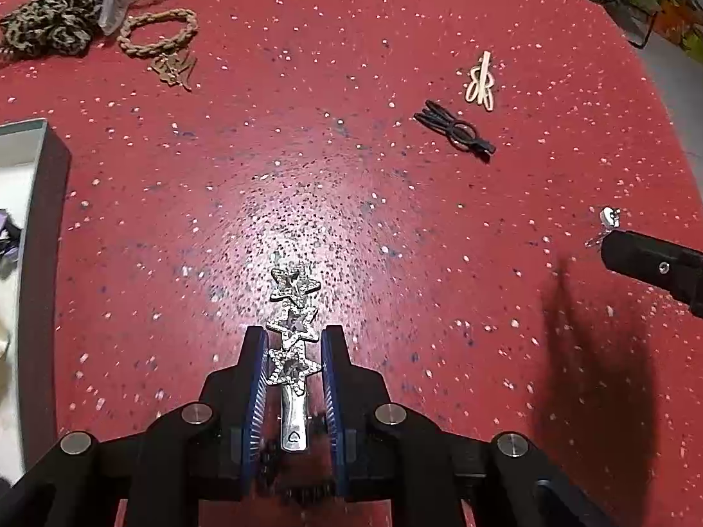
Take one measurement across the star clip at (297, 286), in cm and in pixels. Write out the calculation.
True size ≈ 1.4 cm
Endpoints: (274, 279), (313, 291)
Size in pixels = sqrt((313 - 274)^2 + (291 - 279)^2) = 41 px
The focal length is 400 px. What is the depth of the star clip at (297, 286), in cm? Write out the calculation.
Distance from the camera = focal length * true size / size in pixels = 400 * 1.4 / 41 = 13.7 cm
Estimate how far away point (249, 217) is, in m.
0.199
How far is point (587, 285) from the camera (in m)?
0.198
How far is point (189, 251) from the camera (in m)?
0.191
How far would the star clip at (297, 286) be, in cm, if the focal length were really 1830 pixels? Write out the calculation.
Distance from the camera = focal length * true size / size in pixels = 1830 * 1.4 / 41 = 62.5 cm
